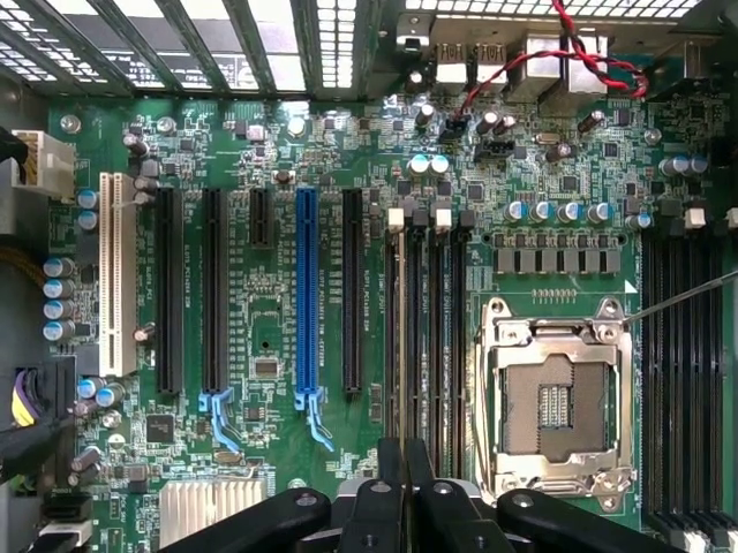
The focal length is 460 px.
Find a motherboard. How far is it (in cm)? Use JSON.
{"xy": [293, 282], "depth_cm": 21.0}
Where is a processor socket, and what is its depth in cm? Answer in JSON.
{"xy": [557, 406], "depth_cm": 21.5}
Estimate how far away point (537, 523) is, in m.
0.09
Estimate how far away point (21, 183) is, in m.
0.18
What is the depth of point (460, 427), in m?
0.21
